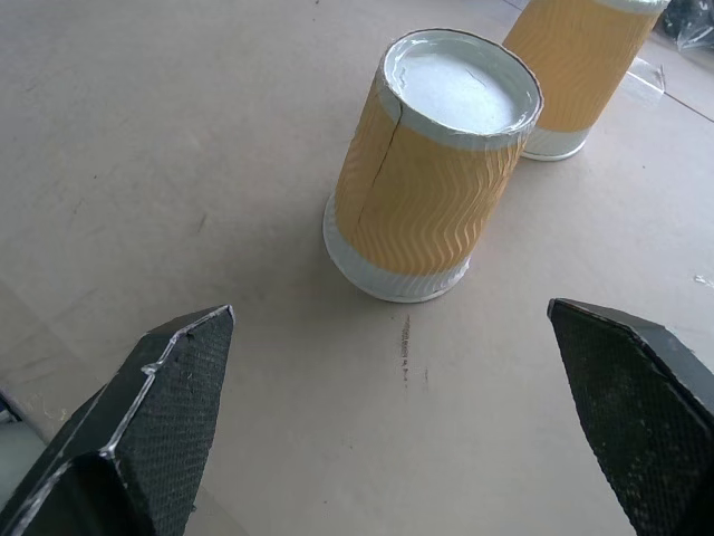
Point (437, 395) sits 171 mm from the camera.
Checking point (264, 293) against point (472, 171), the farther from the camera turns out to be point (264, 293).
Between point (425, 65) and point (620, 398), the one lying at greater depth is point (425, 65).
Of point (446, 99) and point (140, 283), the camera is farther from point (140, 283).
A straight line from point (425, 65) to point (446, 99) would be 17 mm long.
